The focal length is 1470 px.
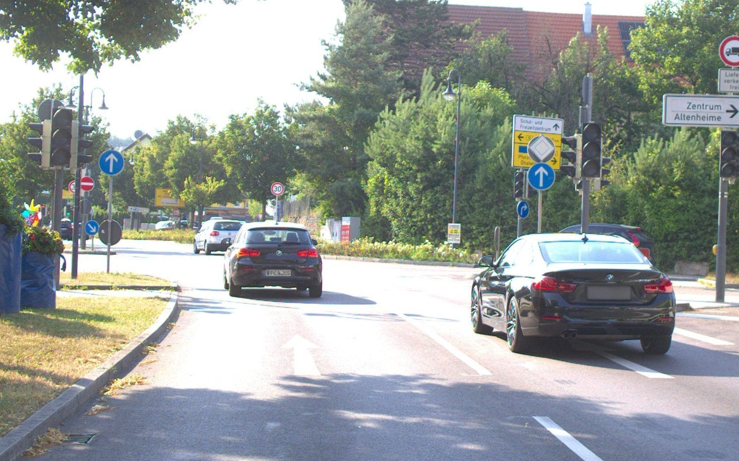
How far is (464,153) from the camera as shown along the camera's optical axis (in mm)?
55833

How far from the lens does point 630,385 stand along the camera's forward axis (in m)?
13.8

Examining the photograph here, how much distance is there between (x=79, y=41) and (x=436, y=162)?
39956 millimetres

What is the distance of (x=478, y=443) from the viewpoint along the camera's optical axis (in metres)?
9.95

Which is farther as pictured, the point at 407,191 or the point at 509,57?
the point at 509,57

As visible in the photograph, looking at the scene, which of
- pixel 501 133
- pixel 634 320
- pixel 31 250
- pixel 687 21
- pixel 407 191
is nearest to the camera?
pixel 634 320

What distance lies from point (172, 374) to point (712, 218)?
36.1 metres

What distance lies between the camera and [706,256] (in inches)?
1888

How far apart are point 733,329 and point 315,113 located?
49.3 meters

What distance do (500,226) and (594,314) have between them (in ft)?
127

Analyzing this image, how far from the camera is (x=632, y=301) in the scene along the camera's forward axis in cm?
1577

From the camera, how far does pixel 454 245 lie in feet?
187

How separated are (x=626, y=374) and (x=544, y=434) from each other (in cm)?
456

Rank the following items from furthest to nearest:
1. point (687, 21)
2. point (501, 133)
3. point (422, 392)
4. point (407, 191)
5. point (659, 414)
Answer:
point (687, 21)
point (407, 191)
point (501, 133)
point (422, 392)
point (659, 414)

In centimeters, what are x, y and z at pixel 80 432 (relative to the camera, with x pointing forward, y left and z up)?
(1026, 202, -141)

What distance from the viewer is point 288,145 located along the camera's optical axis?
2663 inches

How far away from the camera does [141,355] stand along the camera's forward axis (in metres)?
15.0

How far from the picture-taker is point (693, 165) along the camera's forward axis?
4834 centimetres

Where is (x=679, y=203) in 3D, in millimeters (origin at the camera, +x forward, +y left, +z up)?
(48759, -10276, 882)

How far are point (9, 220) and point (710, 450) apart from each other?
1229 centimetres

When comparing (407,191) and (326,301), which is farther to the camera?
(407,191)

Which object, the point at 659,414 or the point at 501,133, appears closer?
the point at 659,414

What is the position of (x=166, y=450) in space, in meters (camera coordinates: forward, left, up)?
(9.58, 1.32, -1.43)
